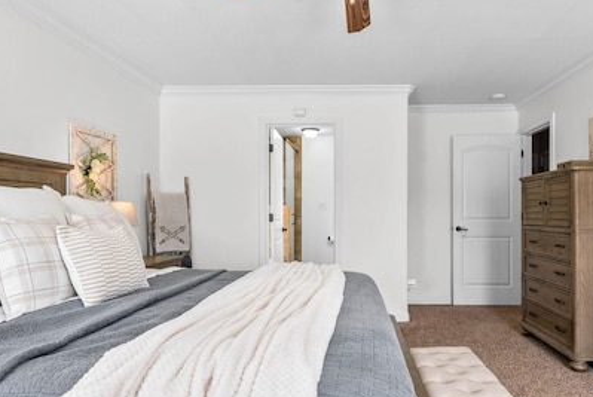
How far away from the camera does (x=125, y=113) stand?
414 cm

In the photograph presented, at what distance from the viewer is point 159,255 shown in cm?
430

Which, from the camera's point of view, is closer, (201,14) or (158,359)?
(158,359)

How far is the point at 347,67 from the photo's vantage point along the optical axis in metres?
3.94

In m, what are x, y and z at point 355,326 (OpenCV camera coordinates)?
(0.20, 0.42, 1.41)

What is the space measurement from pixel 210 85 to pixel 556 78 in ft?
11.2

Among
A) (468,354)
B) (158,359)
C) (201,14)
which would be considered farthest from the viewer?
(201,14)

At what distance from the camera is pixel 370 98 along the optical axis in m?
4.49

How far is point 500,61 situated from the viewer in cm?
362

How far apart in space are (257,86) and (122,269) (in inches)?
118

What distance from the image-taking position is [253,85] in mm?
4594

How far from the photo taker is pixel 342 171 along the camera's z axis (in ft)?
14.9

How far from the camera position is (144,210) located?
447 centimetres

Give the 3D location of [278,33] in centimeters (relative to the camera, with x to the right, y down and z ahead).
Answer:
(-11, -120, 326)

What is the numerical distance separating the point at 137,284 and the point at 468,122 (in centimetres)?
434

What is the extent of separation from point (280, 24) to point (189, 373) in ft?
8.68

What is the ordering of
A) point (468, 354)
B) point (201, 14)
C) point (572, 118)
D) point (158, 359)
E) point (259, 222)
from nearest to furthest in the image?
point (158, 359), point (468, 354), point (201, 14), point (572, 118), point (259, 222)

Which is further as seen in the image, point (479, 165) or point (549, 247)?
point (479, 165)

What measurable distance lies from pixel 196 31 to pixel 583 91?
128 inches

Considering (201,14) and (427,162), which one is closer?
(201,14)

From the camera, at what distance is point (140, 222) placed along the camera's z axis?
4.41 metres

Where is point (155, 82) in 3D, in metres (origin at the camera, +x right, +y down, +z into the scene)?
(-1.36, -1.14, 4.56)

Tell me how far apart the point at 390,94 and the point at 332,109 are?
2.02 feet
